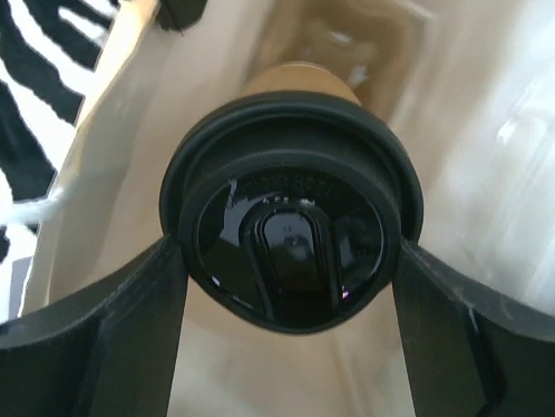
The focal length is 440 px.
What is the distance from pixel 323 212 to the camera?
0.132m

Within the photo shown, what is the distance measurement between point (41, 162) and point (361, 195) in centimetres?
38.5

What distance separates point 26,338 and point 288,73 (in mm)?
147

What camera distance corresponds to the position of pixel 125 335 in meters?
0.090

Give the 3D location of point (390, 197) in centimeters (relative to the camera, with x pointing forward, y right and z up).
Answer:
(13.0, 3.4, 0.3)

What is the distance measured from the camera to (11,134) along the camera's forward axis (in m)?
0.412

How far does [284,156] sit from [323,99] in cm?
2.2

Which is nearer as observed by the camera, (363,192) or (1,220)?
(363,192)

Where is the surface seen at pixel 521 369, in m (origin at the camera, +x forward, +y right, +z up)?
(0.060, 0.034, -0.023)

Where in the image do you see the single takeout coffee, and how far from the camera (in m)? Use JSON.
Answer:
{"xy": [293, 230], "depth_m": 0.138}

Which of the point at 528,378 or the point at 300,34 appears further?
the point at 300,34

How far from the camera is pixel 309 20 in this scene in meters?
0.282

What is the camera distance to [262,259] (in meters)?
0.144

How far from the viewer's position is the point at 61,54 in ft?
1.270

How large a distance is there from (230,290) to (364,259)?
0.153ft

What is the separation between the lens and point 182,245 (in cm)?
13.8

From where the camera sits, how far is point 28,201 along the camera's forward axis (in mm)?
442

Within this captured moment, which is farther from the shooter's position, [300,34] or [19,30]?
[19,30]
